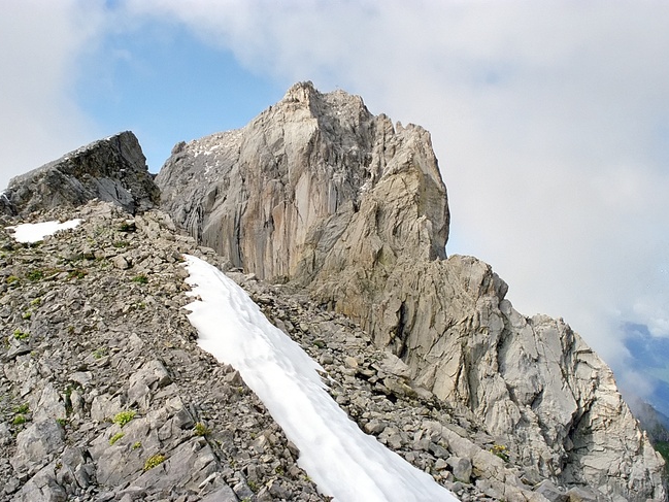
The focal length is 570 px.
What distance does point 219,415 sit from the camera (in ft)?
38.8

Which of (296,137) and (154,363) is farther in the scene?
(296,137)

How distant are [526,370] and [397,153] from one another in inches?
1205

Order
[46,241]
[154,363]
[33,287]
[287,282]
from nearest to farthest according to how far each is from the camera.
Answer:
1. [154,363]
2. [33,287]
3. [46,241]
4. [287,282]

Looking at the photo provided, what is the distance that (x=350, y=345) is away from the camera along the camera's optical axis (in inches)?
844

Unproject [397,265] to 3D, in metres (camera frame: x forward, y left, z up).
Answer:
(62.56, -6.82, -1.56)

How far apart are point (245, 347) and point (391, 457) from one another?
4755 millimetres

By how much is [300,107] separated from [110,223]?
5296 cm

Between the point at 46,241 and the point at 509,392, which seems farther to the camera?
the point at 509,392

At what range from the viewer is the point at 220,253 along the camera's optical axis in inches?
2794

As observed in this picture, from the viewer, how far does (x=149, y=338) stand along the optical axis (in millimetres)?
14772

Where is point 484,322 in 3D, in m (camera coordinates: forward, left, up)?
(59.21, -15.41, -7.29)

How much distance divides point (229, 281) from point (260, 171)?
53.8m

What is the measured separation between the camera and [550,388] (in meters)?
57.6

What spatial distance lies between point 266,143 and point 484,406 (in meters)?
41.7

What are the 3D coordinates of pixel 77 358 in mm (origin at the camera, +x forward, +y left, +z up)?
(14230, 6415, -2679)

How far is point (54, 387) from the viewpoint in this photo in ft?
42.6

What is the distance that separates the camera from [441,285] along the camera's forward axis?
6078 cm

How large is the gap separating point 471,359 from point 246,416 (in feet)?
160

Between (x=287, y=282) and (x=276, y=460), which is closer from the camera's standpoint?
(x=276, y=460)

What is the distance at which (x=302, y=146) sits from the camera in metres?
71.4

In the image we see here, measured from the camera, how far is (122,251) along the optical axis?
70.3ft

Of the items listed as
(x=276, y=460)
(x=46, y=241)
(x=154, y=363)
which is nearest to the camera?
(x=276, y=460)
